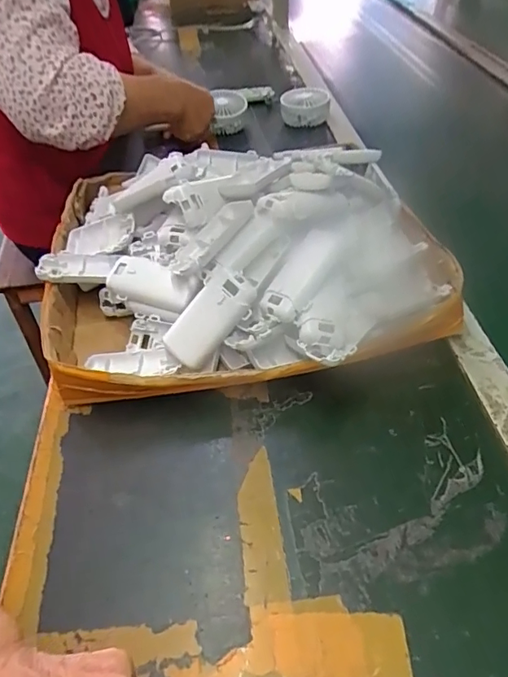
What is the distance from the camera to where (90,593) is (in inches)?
13.68

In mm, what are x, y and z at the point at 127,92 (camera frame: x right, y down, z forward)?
(-160, -311, 635)

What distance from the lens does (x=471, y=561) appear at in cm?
36.1

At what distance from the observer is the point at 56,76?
0.597 metres

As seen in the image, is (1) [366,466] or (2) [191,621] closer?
(2) [191,621]

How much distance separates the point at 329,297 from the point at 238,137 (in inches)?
23.06

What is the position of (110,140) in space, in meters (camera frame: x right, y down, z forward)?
(-0.195, -0.269, 0.682)

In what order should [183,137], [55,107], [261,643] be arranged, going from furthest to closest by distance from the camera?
[183,137] → [55,107] → [261,643]

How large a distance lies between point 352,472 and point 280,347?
5.04 inches

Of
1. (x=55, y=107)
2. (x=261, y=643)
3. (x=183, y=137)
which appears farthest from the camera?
(x=183, y=137)

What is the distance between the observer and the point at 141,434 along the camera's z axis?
0.452m

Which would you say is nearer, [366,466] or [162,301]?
[366,466]

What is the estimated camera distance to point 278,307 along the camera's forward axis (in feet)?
1.429

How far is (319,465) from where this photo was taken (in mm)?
417

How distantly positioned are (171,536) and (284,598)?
94mm

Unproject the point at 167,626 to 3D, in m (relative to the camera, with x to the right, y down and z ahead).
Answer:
(-0.058, 0.193, 0.336)

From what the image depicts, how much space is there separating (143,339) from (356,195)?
28.2 cm

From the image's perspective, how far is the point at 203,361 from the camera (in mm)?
473

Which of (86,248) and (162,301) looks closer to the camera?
(162,301)

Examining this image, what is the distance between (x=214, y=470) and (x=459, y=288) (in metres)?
0.277

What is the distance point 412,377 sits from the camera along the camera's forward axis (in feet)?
1.564

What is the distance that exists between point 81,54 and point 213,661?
669mm

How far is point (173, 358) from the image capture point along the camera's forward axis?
473 mm
